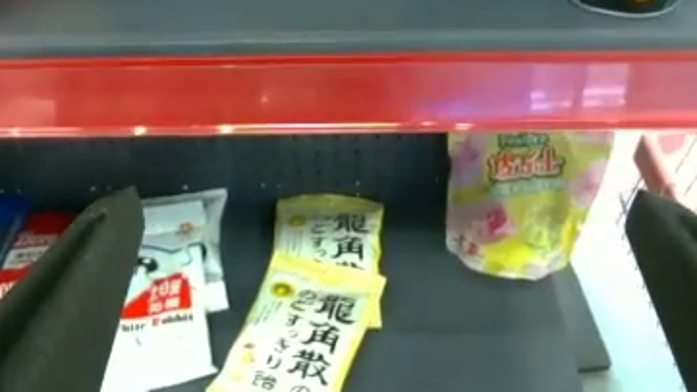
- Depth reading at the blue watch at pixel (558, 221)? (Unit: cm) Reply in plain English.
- I can't see the blue watch here.
- Find any yellow packets and give the pixel.
- (319, 319)
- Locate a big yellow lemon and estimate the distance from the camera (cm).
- I can't see the big yellow lemon here.
